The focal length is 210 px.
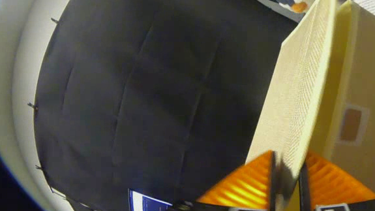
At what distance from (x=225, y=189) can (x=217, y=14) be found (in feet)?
3.667

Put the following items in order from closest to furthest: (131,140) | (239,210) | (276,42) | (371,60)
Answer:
1. (239,210)
2. (371,60)
3. (276,42)
4. (131,140)

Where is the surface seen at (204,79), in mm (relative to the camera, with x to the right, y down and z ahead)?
(82, -149, 1080)

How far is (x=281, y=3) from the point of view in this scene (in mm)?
375

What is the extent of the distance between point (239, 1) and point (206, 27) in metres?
0.248

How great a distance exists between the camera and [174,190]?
3.720 feet

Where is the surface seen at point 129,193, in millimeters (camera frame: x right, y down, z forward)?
(-378, 546, 1062)

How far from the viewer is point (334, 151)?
12.8 cm

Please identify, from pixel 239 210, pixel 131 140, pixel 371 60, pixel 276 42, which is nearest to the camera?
pixel 239 210

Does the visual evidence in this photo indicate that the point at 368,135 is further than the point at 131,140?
No

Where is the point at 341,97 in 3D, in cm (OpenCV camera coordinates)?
(10.6, -0.3, 12.2)

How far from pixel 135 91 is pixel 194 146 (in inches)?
16.75

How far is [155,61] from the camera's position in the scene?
3.602 ft

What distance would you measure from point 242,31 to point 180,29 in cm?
33.3

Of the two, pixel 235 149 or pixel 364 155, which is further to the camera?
pixel 235 149

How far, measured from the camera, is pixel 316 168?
0.333 ft

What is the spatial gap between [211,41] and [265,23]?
12.54 inches

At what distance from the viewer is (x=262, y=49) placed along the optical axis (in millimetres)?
1024

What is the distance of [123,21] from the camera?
3.609 feet

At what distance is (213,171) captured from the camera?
1.107 meters

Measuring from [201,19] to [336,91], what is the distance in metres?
1.060

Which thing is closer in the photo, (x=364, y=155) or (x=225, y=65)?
(x=364, y=155)

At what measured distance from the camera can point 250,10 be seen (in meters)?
1.016
